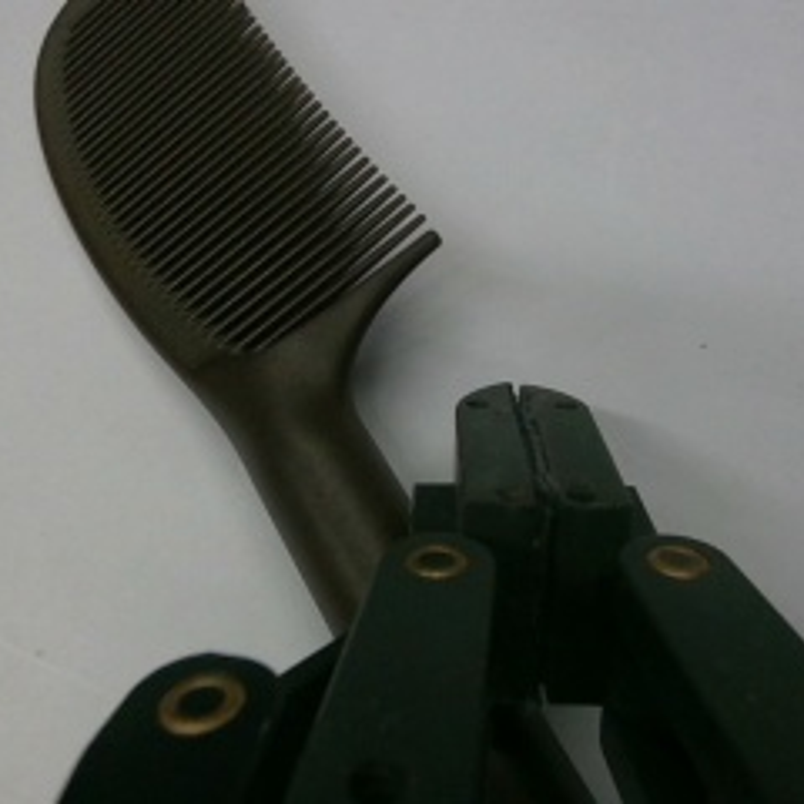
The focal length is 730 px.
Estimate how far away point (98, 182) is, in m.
0.121
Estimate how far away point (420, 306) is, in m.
0.131
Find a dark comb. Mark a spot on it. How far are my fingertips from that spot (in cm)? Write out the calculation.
Where the fingertips would meet: pixel (512, 443), depth ≈ 11.2 cm
Dark comb: pixel (249, 232), depth ≈ 10.6 cm
Forward = object depth - fingertip depth = 10.6 - 11.2 = -0.6 cm
Right of the fingertips ≈ -3.9 cm
Down from the fingertips ≈ -3.1 cm
Straight-line distance = √(forward² + right² + down²) = √((-0.6)² + (-3.9)² + (-3.1)²) = 5.0 cm
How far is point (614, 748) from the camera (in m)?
0.074
